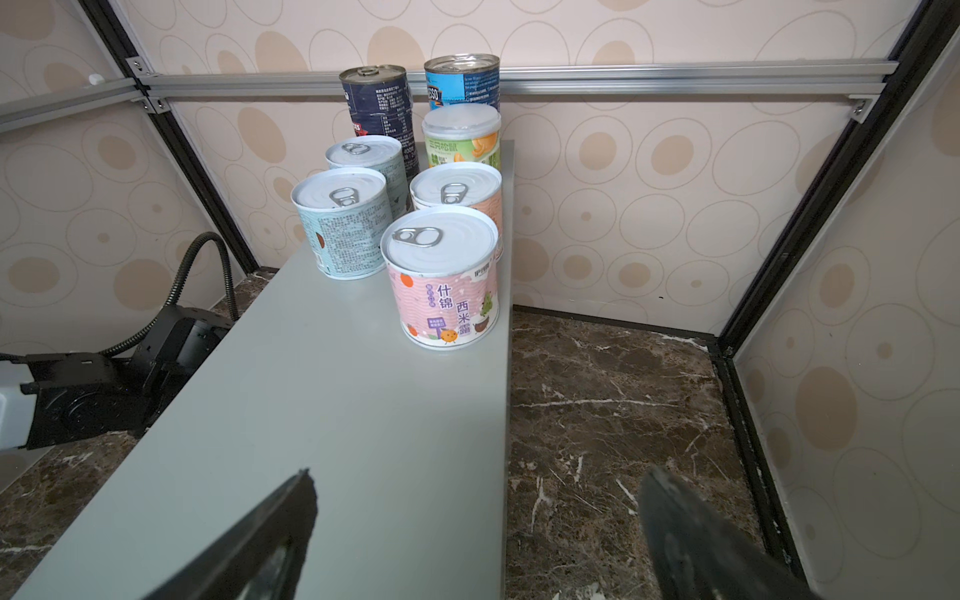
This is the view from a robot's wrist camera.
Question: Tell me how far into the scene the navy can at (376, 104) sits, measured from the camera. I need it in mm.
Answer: approximately 364 mm

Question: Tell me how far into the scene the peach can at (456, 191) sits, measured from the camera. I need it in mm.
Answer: approximately 261 mm

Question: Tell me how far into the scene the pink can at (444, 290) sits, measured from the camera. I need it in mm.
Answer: approximately 196 mm

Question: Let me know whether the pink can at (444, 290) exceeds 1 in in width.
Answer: yes

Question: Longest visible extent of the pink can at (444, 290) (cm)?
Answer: approximately 9.4 cm

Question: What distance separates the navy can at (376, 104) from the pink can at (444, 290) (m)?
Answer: approximately 0.273 m

